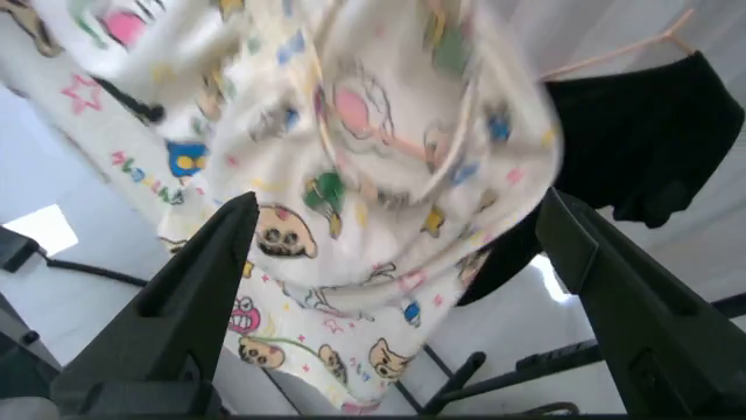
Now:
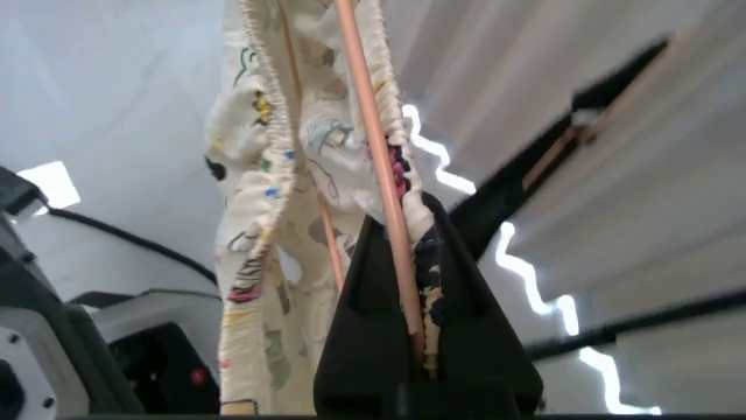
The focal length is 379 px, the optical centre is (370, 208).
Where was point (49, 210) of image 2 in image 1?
[49, 262]
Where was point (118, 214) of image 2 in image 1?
[118, 258]
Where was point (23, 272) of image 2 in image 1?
[26, 354]
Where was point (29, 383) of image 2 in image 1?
out of view
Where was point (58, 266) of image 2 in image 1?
[63, 319]
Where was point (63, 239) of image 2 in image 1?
[65, 291]
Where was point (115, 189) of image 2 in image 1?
[113, 233]
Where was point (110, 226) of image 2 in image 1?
[111, 272]
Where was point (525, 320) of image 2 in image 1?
[541, 316]
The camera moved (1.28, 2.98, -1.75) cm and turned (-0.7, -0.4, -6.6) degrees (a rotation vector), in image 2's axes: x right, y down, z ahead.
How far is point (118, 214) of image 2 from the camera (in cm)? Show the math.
Match in image 1: (118, 258)
Lens distortion: small
Without the rotation = (118, 258) rotated by (0.7, 0.4, 6.6) degrees = (118, 224)
Disparity in y = 224 - 214 = 10 px
Pixels from centre = 224 - 208 = 16 px
Depth = (focal length * move down - pixels from centre * move ahead) / disparity = (379 * 2.98 - 16 * (-1.75)) / 10 = (1129.42 - (-28)) / 10 = 1157.42 / 10 = 115.7 cm
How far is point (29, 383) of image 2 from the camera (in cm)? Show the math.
Match in image 1: out of view, so can't triangulate
Depth: about 29.9 cm
